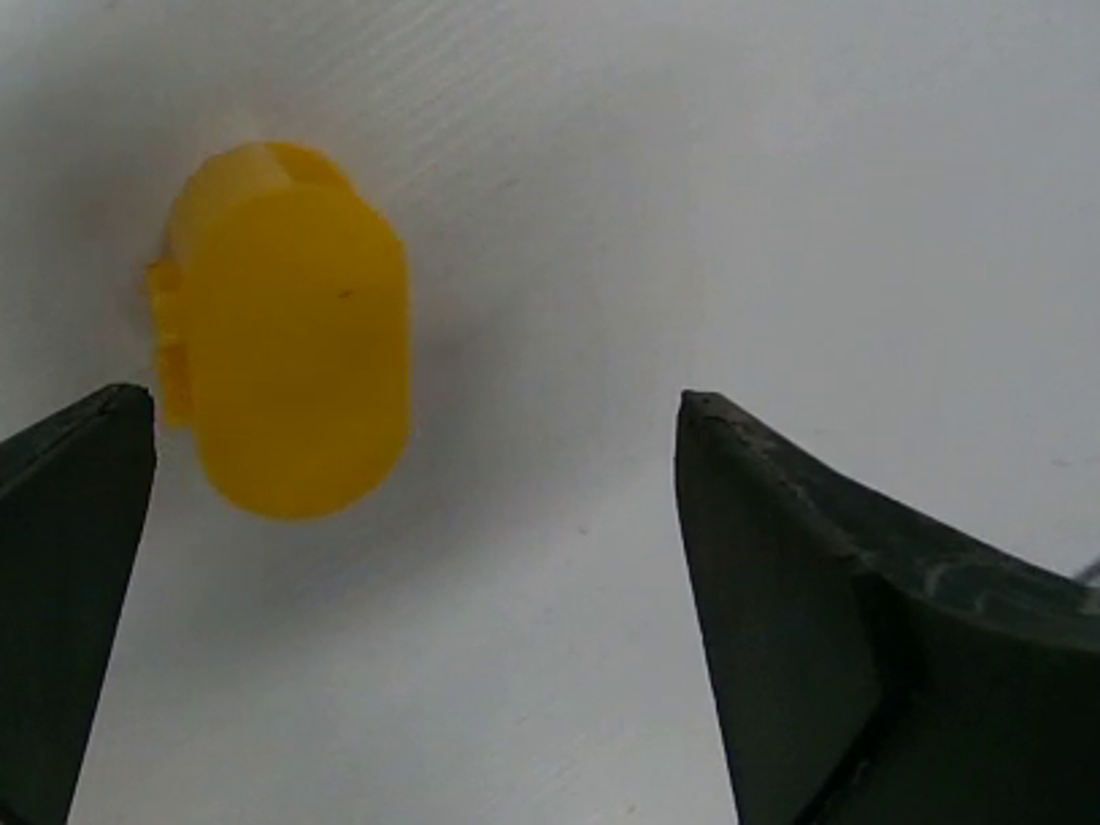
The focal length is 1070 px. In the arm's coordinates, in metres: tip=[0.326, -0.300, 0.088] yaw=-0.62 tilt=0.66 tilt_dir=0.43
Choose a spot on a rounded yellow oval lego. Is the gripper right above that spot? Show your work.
Rounded yellow oval lego: pixel (279, 285)
Going straight down, the gripper lands at: (338, 327)
Error right in the picture ~ -0.010 m
Error up in the picture ~ 0.009 m
Picture right, in the arm's axes = (cos(yaw), sin(yaw)) = (cos(-0.62), sin(-0.62)) = (0.814, -0.581)
Picture up, in the arm's axes = (-sin(yaw), cos(yaw)) = (0.581, 0.814)
Move = error right * picture right + error up * picture up = -0.010 * (0.814, -0.581) + 0.009 * (0.581, 0.814) = (-0.003, 0.013) m
Goal = tip + move = (0.326, -0.300) + (-0.003, 0.013) = (0.323, -0.287) m
Distance to move = sqrt((-0.003)**2 + 0.013**2) = 0.013 m
Lined up (within 0.02 m)? 0.013 < 0.02, so yes
